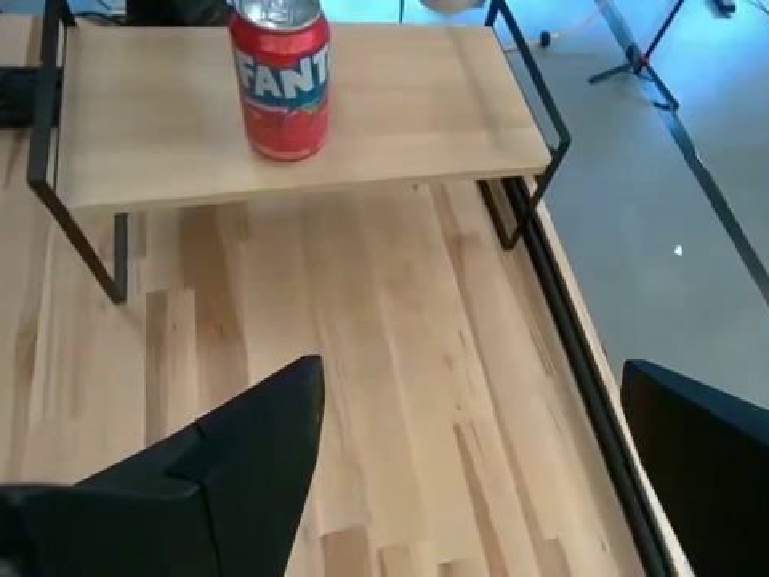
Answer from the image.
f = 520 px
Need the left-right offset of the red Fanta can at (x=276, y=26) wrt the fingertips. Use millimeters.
Left: 112 mm.
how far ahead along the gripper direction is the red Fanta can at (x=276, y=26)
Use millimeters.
Roughly 263 mm.
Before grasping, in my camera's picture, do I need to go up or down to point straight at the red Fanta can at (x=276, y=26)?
Up.
